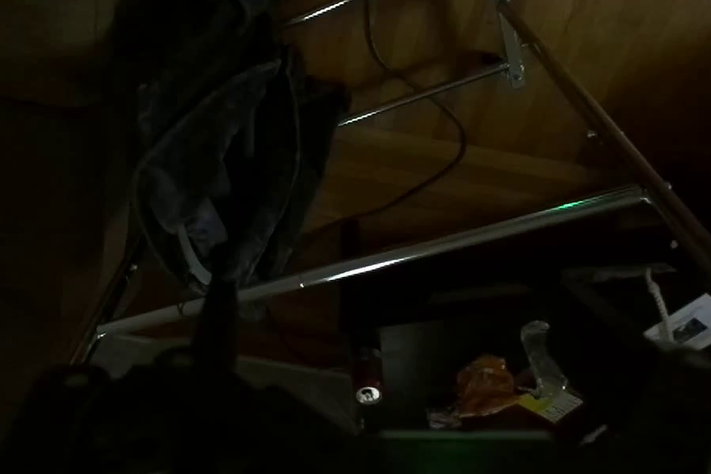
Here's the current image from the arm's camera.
Prompt: I need the width of the orange bag at (484, 386). (in m)
Response: 0.12 meters.

Prompt: what is distance of the orange bag at (484, 386) to the camera
(in m)
Response: 1.24 meters.

